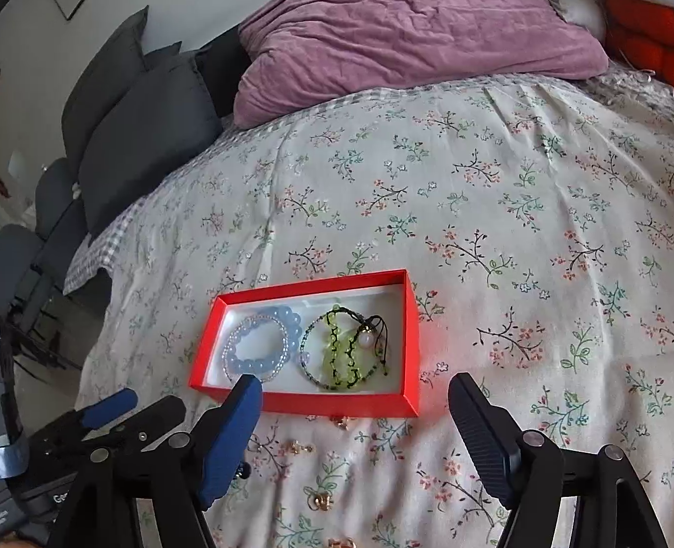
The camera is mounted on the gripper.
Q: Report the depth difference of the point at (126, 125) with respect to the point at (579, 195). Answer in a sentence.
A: The point at (126, 125) sits deeper in the scene than the point at (579, 195), by 428mm.
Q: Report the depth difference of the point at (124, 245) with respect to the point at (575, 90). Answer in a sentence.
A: The point at (124, 245) sits deeper in the scene than the point at (575, 90), by 295mm.
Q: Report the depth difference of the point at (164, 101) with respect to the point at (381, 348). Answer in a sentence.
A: The point at (164, 101) sits deeper in the scene than the point at (381, 348), by 455mm.
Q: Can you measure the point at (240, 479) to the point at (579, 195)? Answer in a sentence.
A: distance from the point at (240, 479) to the point at (579, 195) is roughly 425mm
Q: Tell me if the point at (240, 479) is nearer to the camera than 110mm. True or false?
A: false
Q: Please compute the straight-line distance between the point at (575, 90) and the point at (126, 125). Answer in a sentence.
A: Between the point at (575, 90) and the point at (126, 125), the distance is 1087mm.
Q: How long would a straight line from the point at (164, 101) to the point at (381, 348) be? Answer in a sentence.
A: Going straight from the point at (164, 101) to the point at (381, 348) covers 877mm.
